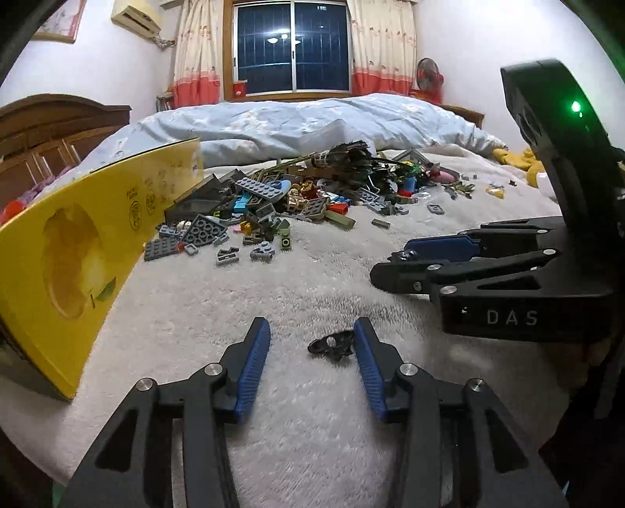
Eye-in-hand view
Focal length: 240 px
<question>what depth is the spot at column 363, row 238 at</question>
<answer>Estimated at 19 centimeters.</answer>
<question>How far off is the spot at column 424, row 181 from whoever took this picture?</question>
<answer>The depth is 30 centimeters.</answer>
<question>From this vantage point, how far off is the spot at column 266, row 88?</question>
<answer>Maybe 222 centimeters.</answer>
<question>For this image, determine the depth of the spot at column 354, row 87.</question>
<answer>The spot at column 354, row 87 sits about 222 centimeters away.</answer>
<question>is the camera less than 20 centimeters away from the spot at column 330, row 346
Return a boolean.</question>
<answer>True</answer>
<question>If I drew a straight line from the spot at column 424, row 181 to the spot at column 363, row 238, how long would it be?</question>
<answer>About 18 centimeters, straight-line.</answer>
